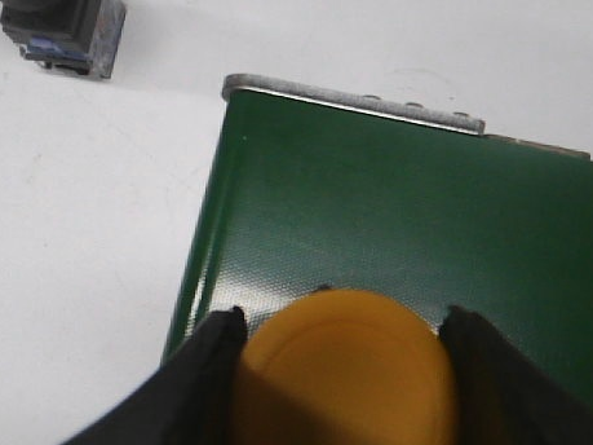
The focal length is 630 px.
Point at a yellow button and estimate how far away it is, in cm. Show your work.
Location: (344, 422)
Edge pixels: (231, 418), (456, 418)
Size in pixels = 456 − 231 = 225 px
Physical size ≈ 3.8 cm
Depth = focal length × physical size ÷ size in pixels = 630 × 3.8 ÷ 225 = 10.6 cm
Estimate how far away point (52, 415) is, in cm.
23.9
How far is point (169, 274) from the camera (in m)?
0.25
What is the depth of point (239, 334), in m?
0.12
